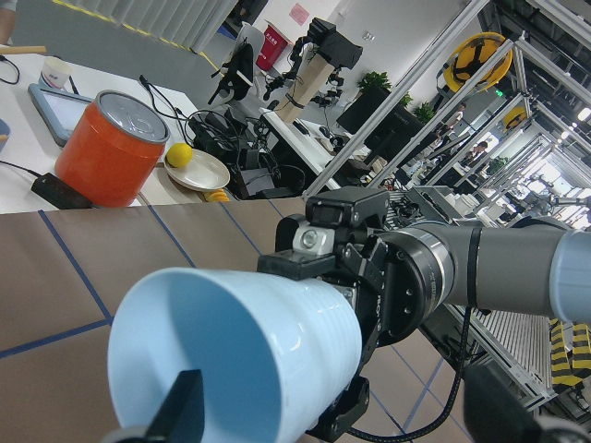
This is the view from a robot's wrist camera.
From this vantage point, how far off is point column 365, row 179 in cm? Digits only. -> 234.8
How far away from the viewer does point column 319, row 276 sit in cm? Digits only. -> 23.6
What's the depth to point column 47, row 91 in cm? Digits only. -> 109.3
Tell me the distance between point column 81, row 101 and point column 319, row 276. (Unit: cm) Digits only. -> 116.0
Point column 486, row 54 is how far from the camera in cm? Digits only. -> 184.2
Which has the larger depth value, point column 81, row 101 or point column 209, row 418? -> point column 81, row 101
At what distance from the camera does point column 426, row 58 appear in cm? Digits only. -> 132.9
how far is point column 426, row 58 from point column 365, row 179 in real life
(Unit: cm) Digits only. -> 105.5
